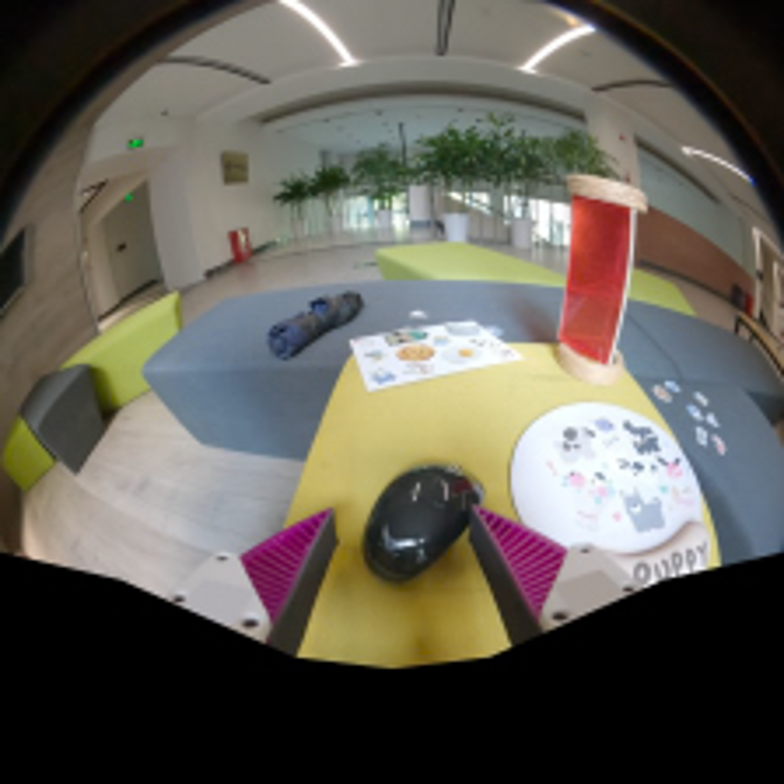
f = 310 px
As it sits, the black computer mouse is 42 millimetres tall.
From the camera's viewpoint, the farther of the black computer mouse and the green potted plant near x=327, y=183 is the green potted plant.
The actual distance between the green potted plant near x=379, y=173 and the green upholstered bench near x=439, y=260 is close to 5282 millimetres.
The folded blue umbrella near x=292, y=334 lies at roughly 519 millimetres from the camera.
